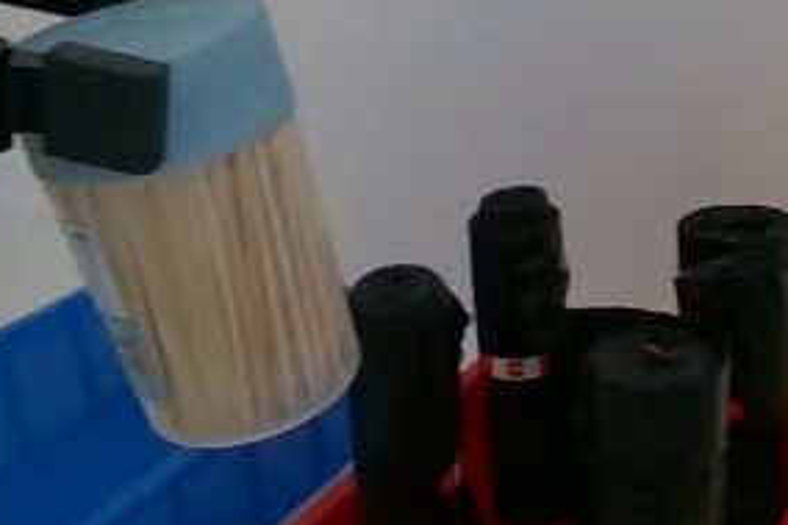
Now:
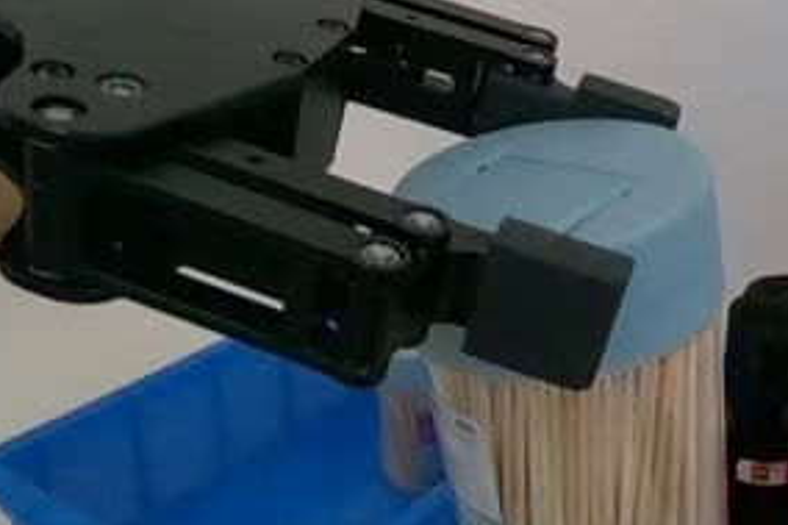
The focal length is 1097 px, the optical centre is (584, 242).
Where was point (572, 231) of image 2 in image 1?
[126, 51]
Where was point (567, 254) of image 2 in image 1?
[111, 61]
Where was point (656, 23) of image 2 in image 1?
out of view
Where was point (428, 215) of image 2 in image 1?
out of view
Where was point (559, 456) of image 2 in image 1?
[163, 251]
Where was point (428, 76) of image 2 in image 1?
out of view
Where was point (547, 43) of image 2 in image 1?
out of view
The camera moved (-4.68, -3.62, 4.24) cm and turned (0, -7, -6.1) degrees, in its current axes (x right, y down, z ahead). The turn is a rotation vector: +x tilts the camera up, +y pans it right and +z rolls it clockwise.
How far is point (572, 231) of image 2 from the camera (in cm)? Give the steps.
Match in image 1: (126, 51)
Lens distortion: small
With the camera's turn undone = (126, 51) rotated by (0, 7, 6.1) degrees = (298, 20)
Disparity in x = 298 - 572 = -274 px
Pixels from centre = 298 - 584 = -286 px
Depth = (focal length × move right - pixels from centre × move ahead) / disparity = (1097 × (-4.68) - (-286) × 4.24) / (-274) = (-5133.96 - (-1212.64)) / (-274) = -3921.32 / (-274) = 14.3 cm
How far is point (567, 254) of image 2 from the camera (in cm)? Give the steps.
Match in image 1: (111, 61)
Lens distortion: small
With the camera's turn undone = (111, 61) rotated by (0, 7, 6.1) degrees = (283, 28)
Disparity in x = 283 - 567 = -284 px
Pixels from centre = 283 - 584 = -301 px
Depth = (focal length × move right - pixels from centre × move ahead) / disparity = (1097 × (-4.68) - (-301) × 4.24) / (-284) = (-5133.96 - (-1276.24)) / (-284) = -3857.72 / (-284) = 13.6 cm
